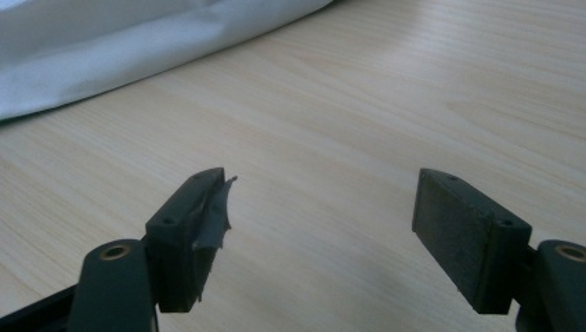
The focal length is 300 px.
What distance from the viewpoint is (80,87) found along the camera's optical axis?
0.792 feet

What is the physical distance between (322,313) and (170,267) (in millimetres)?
105

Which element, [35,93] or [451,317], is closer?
[451,317]

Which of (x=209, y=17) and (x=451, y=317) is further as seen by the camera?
(x=209, y=17)

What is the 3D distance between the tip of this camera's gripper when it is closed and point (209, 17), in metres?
0.207

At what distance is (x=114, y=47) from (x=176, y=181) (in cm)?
13.8

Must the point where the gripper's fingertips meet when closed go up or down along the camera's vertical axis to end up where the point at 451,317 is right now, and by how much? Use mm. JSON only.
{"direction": "down", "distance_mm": 68}

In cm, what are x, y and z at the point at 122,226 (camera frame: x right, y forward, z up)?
(-10.3, 18.0, -3.7)

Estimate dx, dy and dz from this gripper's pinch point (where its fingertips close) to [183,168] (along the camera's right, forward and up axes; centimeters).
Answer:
(-8.2, 8.8, 0.5)

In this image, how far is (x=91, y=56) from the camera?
0.795ft

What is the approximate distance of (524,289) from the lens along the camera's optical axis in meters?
0.067

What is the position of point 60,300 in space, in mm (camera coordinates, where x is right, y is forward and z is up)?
(-48, 62, -28)

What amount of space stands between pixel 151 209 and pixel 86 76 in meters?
0.139

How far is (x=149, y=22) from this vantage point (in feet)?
0.813

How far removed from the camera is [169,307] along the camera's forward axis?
7.2 cm

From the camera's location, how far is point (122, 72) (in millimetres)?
248

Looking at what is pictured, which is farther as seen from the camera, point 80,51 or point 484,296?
point 80,51

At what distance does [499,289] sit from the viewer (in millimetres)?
70

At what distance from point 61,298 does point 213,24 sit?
243 millimetres

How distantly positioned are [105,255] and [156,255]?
1.0 cm

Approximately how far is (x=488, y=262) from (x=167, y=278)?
0.245 ft

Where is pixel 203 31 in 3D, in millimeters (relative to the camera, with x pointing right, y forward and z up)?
(-75, 254, 114)

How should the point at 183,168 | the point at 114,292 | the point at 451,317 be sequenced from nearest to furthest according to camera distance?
the point at 114,292
the point at 451,317
the point at 183,168

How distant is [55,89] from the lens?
0.238 meters

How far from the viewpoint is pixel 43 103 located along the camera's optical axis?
23.5 centimetres

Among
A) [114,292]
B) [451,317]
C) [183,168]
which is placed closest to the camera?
[114,292]

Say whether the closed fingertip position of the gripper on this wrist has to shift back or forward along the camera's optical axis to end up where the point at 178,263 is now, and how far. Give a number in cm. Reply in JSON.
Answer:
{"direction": "back", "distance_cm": 4.4}
